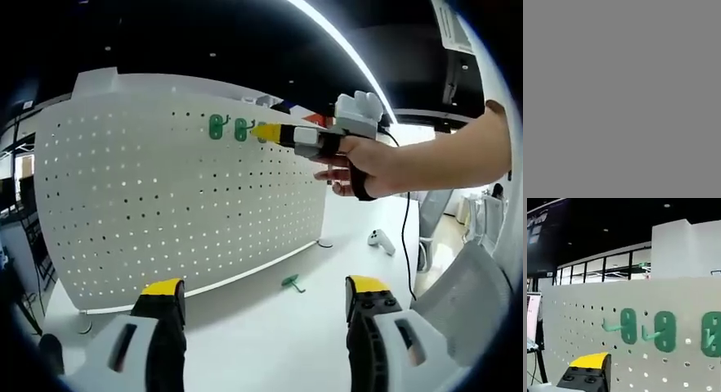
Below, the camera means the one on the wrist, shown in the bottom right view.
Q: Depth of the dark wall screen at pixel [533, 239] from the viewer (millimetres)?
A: 624 millimetres
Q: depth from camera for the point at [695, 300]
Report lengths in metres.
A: 0.141 metres
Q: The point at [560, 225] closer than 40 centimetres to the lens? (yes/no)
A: no
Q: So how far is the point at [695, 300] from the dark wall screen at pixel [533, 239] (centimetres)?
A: 73.9 centimetres
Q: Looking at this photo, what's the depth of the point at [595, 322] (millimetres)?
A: 244 millimetres
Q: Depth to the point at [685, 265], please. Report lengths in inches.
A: 98.2 inches
